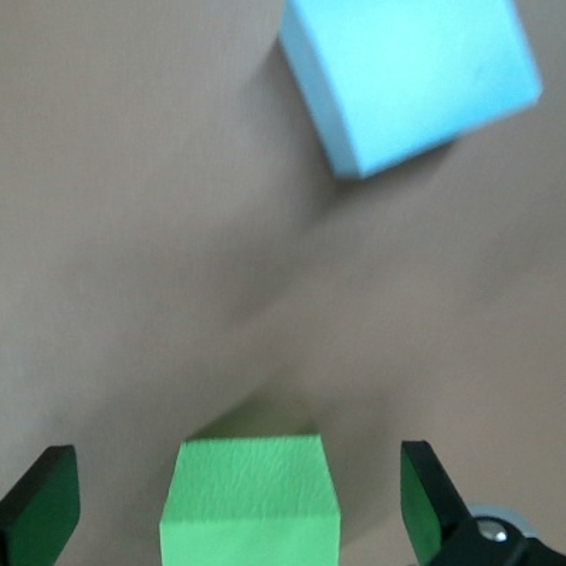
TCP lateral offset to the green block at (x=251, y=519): 0.3 cm right
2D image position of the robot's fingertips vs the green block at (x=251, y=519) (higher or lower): higher
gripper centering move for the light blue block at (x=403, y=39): 4.9 cm right and 12.2 cm up
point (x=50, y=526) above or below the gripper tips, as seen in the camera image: below
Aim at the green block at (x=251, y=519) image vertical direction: down
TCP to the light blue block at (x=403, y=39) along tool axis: 1.1 cm
